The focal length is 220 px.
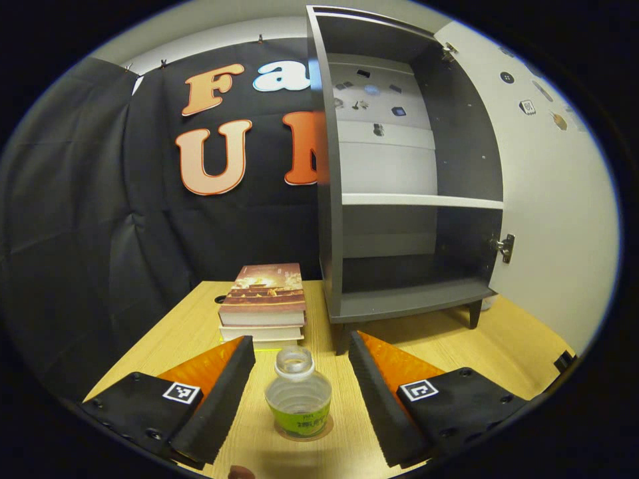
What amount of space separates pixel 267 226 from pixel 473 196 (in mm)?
650

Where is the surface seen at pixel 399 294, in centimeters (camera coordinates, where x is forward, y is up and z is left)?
(38.1, -11.9, -15.6)

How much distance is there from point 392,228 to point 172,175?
856mm

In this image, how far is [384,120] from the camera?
526 mm

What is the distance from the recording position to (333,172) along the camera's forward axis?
0.29 meters

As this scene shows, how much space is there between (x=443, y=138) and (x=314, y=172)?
0.44m

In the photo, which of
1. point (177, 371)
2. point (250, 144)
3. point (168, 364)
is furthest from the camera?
point (250, 144)

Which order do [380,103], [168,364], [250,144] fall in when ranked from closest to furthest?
1. [168,364]
2. [380,103]
3. [250,144]

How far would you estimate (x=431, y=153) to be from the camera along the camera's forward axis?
1.802 feet

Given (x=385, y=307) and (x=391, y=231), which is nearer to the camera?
(x=385, y=307)

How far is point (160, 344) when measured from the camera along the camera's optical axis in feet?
1.12

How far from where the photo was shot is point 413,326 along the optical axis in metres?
0.45

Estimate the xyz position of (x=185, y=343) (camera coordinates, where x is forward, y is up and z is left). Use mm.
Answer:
(372, -282, 309)

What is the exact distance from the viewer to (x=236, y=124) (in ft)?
2.10

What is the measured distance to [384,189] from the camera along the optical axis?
57.0 centimetres

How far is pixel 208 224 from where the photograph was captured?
28.66 inches

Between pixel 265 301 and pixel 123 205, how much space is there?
0.78 meters

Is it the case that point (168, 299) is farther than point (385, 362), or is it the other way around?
point (168, 299)

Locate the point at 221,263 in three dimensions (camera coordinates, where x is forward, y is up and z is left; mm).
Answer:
(778, -110, 386)

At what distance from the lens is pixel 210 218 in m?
0.72

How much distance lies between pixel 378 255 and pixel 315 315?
0.26 metres

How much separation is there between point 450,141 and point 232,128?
0.73m

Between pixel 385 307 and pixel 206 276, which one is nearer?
pixel 385 307
